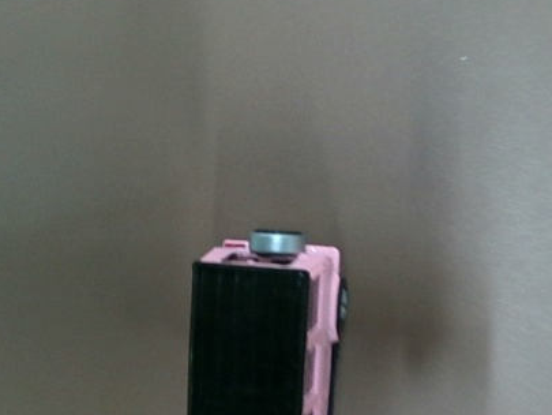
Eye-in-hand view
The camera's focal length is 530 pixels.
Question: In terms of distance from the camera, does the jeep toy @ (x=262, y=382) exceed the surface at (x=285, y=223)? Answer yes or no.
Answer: no

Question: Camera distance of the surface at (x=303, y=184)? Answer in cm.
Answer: It's roughly 22.8 centimetres from the lens.

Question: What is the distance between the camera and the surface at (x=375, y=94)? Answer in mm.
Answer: About 221 millimetres.

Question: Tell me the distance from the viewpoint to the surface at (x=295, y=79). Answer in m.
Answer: Approximately 0.230 metres.

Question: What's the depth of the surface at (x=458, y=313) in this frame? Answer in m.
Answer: The camera is 0.209 metres from the surface at (x=458, y=313).

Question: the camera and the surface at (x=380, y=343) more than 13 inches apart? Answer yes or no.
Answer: no

